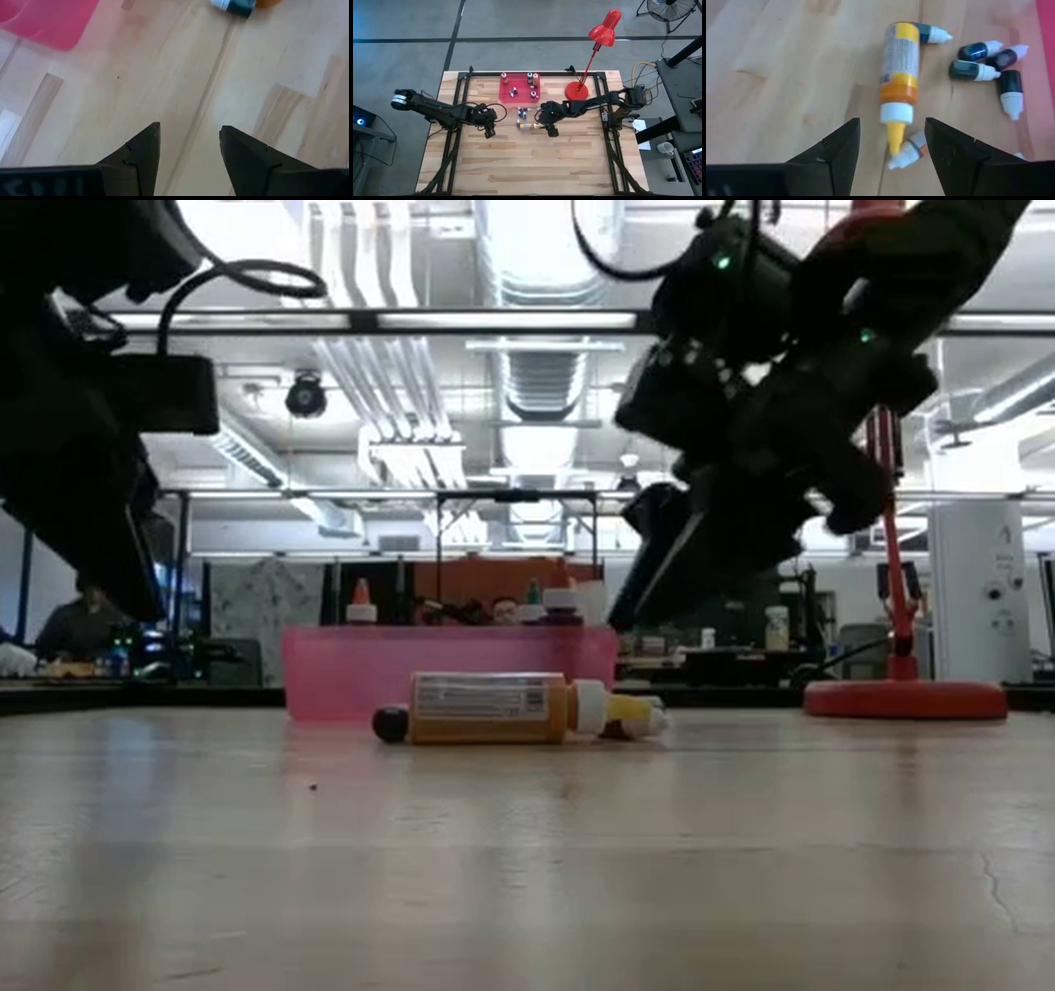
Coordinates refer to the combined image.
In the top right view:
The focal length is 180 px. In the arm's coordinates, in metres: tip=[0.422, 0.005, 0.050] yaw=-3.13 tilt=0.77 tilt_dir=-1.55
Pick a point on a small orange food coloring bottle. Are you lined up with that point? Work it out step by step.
Small orange food coloring bottle: pixel (909, 152)
Going straight down, the gripper lands at: (893, 139)
Gap right in the picture ≈ 0.013 m
Gap up in the picture ≈ -0.010 m
Picture right, in the arm's axes = (cos(yaw), sin(yaw)) = (cos(-3.13), sin(-3.13)) = (-1.000, -0.012)
Picture up, in the arm's axes = (-sin(yaw), cos(yaw)) = (0.012, -1.000)
Move = gap right * picture right + gap up * picture up = 0.013 * (-1.000, -0.012) + (-0.010) * (0.012, -1.000) = (-0.013, 0.010) m
New position = tip + move = (0.422, 0.005) + (-0.013, 0.010) = (0.409, 0.015) m
Distance to move = sqrt((-0.013)^2 + 0.010^2) = 0.016 m
Lined up (within 0.02 m)? 0.016 < 0.02, so yes
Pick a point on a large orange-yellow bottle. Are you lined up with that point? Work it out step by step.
Large orange-yellow bottle: pixel (900, 70)
Going straight down, the gripper lands at: (893, 139)
Gap right in the picture ≈ 0.007 m
Gap up in the picture ≈ 0.054 m
Picture right, in the arm's axes = (cos(yaw), sin(yaw)) = (cos(-3.13), sin(-3.13)) = (-1.000, -0.012)
Picture up, in the arm's axes = (-sin(yaw), cos(yaw)) = (0.012, -1.000)
Move = gap right * picture right + gap up * picture up = 0.007 * (-1.000, -0.012) + 0.054 * (0.012, -1.000) = (-0.006, -0.054) m
New position = tip + move = (0.422, 0.005) + (-0.006, -0.054) = (0.416, -0.049) m
Distance to move = sqrt((-0.006)^2 + (-0.054)^2) = 0.054 m
Lined up (within 0.02 m)? 0.054 >= 0.02, so no
